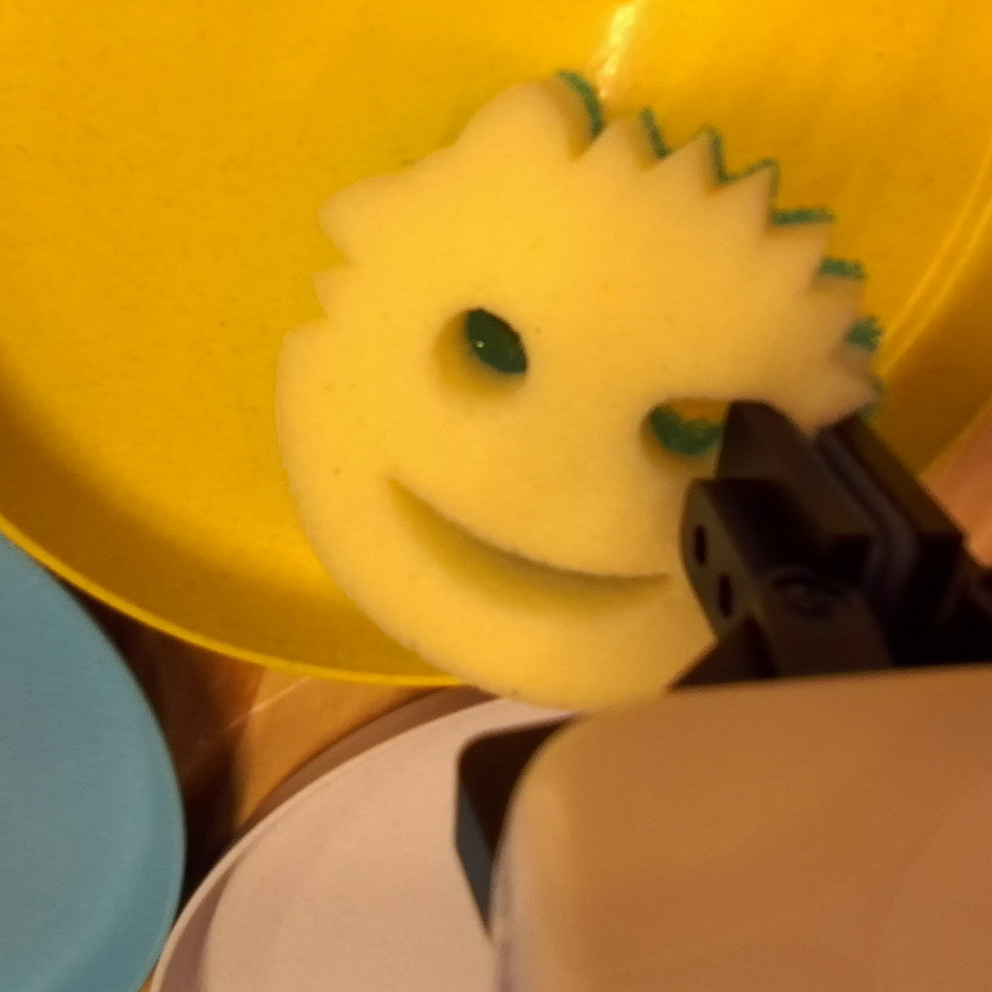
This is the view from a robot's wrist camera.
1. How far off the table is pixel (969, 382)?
Measured up from the table, pixel (969, 382) is at 19 millimeters.
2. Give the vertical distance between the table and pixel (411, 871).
Pixel (411, 871) is 0 millimeters above the table.
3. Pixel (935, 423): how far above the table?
Relative to the table, the height of pixel (935, 423) is 19 millimeters.
